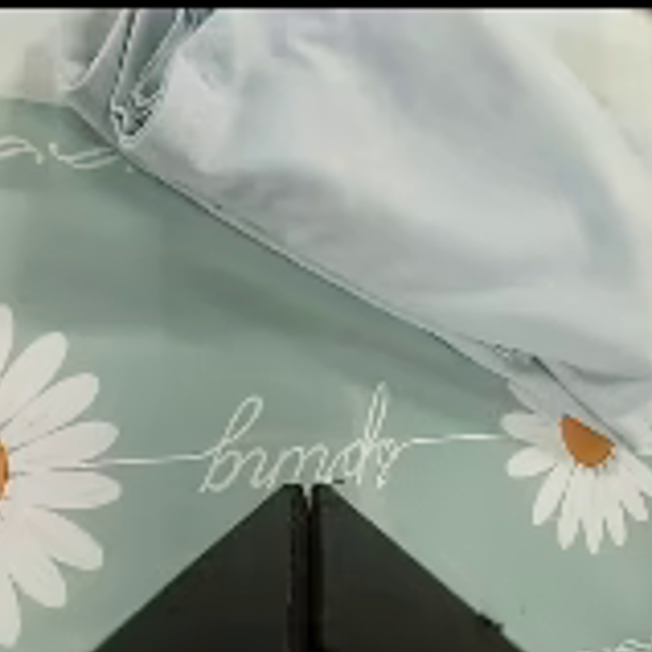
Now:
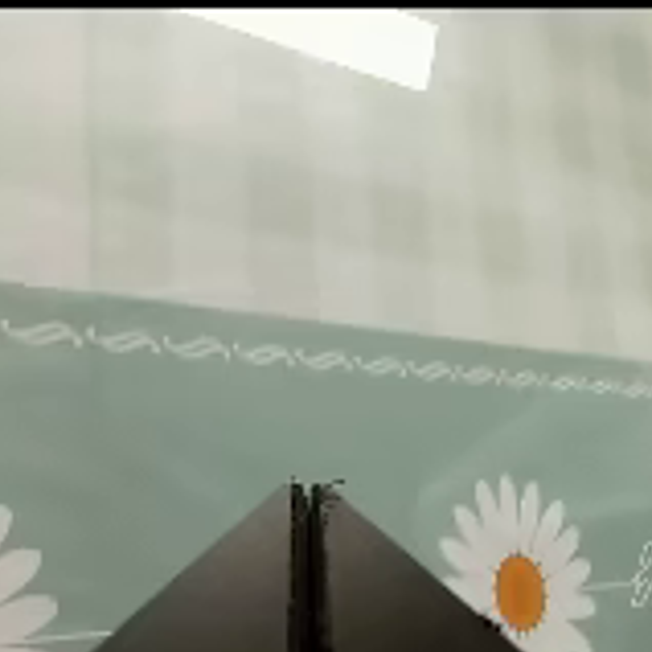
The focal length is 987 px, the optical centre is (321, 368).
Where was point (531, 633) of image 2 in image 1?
[599, 469]
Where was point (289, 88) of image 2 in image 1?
out of view
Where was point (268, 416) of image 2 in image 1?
[328, 245]
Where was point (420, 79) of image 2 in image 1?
out of view
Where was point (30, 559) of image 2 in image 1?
[88, 386]
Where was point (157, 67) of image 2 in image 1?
out of view
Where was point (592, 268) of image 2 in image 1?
out of view
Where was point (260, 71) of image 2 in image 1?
out of view
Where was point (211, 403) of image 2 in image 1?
[268, 232]
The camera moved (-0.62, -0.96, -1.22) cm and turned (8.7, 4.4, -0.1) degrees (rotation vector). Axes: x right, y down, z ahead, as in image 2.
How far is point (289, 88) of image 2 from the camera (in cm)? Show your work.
In image 1: out of view, so can't triangulate
Depth ≈ 48.8 cm
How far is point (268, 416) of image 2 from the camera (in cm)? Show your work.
In image 1: (328, 245)
Lens distortion: small
Corrected for the turn = (328, 245) rotated by (-8.7, -4.4, 0.1) degrees = (252, 395)
Disparity in y = 395 - 416 = -21 px
Pixels from centre = 395 - 368 = 27 px
Depth = (focal length · move down - pixels from centre · move ahead) / disparity = (987 · (-0.96) - 27 · (-1.22)) / (-21) = (-947.52 - (-32.94)) / (-21) = -914.58 / (-21) = 43.6 cm
